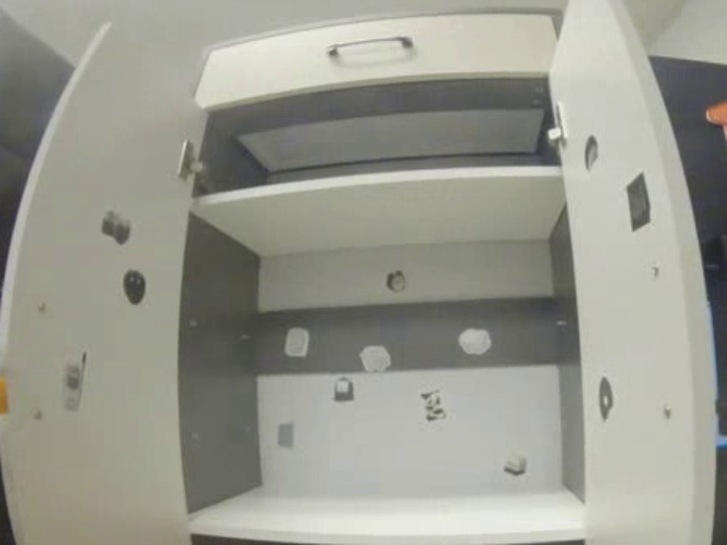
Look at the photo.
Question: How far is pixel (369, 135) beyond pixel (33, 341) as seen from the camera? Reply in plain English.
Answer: Taking pixel (33, 341) as the reference, pixel (369, 135) is farther away by 0.359 m.

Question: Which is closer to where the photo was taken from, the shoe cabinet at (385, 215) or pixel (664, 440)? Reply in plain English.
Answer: Between the shoe cabinet at (385, 215) and pixel (664, 440), the lens is nearest to pixel (664, 440).

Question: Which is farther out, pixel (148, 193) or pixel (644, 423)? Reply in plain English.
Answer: Of pixel (148, 193) and pixel (644, 423), the one sitting further away is pixel (148, 193).

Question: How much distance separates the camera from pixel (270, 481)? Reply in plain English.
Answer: From the viewpoint of this photo, pixel (270, 481) is 0.783 m away.

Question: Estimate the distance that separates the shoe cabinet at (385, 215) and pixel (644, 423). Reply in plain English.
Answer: The estimated distance from pixel (644, 423) to the shoe cabinet at (385, 215) is 0.487 m.

